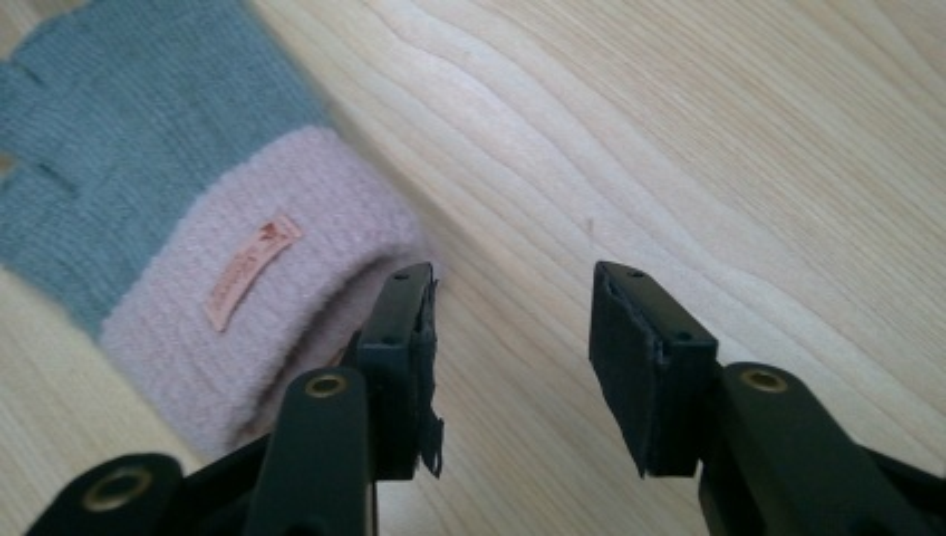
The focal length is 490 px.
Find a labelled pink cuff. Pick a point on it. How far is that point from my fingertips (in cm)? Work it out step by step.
Where the fingertips would meet: at (510, 296), depth ≈ 11.2 cm
Labelled pink cuff: at (210, 374), depth ≈ 11.3 cm
Ahead = object depth - fingertip depth = 11.3 - 11.2 = 0.1 cm
Right of the fingertips ≈ -7.0 cm
Down from the fingertips ≈ 1.8 cm
Distance = sqrt(ahead^2 + right^2 + down^2) = sqrt(0.1^2 + (-7.0)^2 + 1.8^2) = 7.2 cm
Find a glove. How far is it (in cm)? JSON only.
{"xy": [208, 228], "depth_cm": 12.5}
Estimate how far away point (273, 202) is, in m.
0.12
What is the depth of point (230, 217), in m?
0.12
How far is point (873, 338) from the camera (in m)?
0.15
